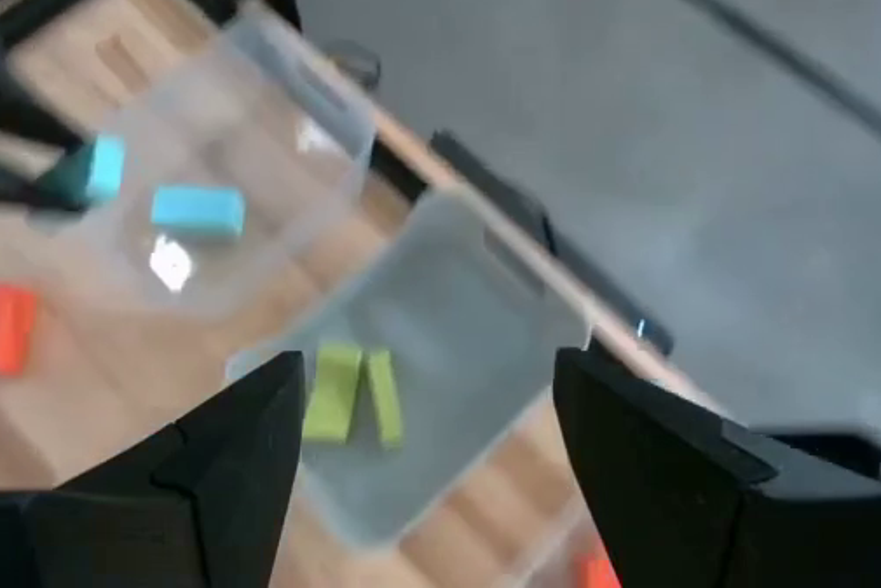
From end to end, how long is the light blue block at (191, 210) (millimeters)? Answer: 66
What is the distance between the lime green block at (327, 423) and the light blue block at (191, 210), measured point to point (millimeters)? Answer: 183
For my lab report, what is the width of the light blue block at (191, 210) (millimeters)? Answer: 34
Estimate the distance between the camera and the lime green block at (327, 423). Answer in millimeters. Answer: 380
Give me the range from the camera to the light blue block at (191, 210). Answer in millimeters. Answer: 415
